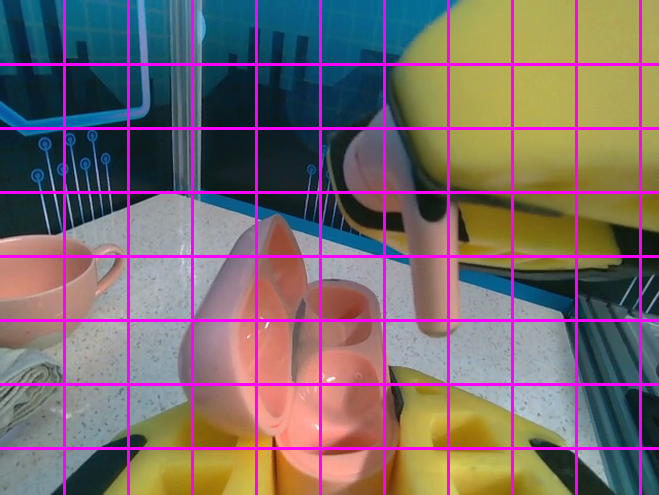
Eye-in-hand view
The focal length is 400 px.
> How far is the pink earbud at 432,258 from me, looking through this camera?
The pink earbud at 432,258 lies at roughly 4.6 cm from the camera.
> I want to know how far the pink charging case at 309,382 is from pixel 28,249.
The pink charging case at 309,382 and pixel 28,249 are 45.2 cm apart.
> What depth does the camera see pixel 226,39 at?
The camera's distance to pixel 226,39 comes out to 67.4 cm.
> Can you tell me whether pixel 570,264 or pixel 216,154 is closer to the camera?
Of pixel 216,154 and pixel 570,264, the one nearer the lens is pixel 570,264.
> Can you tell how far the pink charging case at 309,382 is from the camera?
The photo places the pink charging case at 309,382 at a depth of 7.4 cm.
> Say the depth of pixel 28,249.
In camera coordinates, pixel 28,249 has a depth of 40.6 cm.
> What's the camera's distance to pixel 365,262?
The photo places pixel 365,262 at a depth of 62.6 cm.
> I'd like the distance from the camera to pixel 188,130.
The range from the camera to pixel 188,130 is 74.2 cm.
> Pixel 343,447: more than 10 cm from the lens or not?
no
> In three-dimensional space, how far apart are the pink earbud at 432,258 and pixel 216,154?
Between the pink earbud at 432,258 and pixel 216,154, the distance is 77.8 cm.
